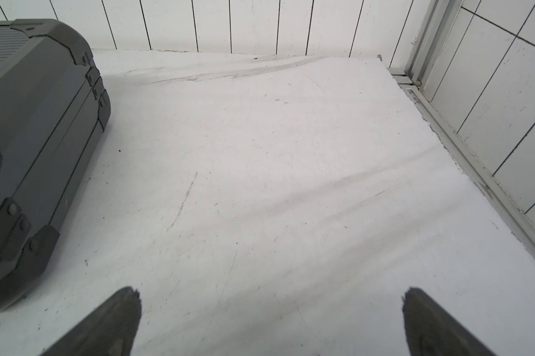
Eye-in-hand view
(1) The black corner cap at pixel (x=50, y=28) is the target. How far do I shift sideways and vertically to align in centimeters? Positive means right and up.
Solution: [-19.5, 7.4]
(2) How far is it, along the gripper's heading, from the fingertips to the black corner cap at pixel (x=50, y=28) in centimeters?
Solution: 18.0
